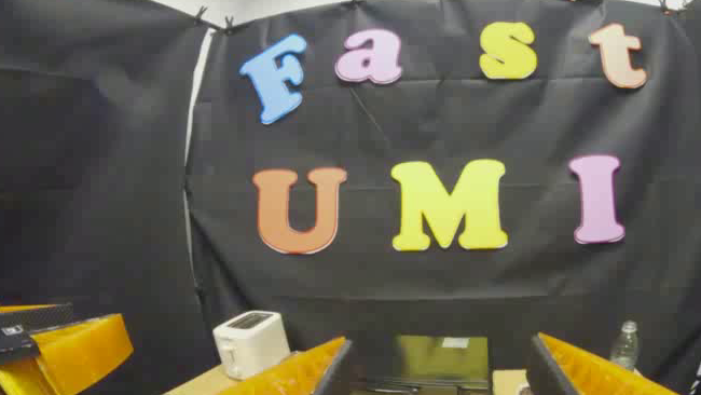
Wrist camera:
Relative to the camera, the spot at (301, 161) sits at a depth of 1.106 meters.
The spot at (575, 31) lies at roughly 0.902 meters from the camera.
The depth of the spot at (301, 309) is 1.049 meters.
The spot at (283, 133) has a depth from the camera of 1.110 meters.
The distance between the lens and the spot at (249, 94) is 1.098 meters.
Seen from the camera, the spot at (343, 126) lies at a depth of 1.113 meters.
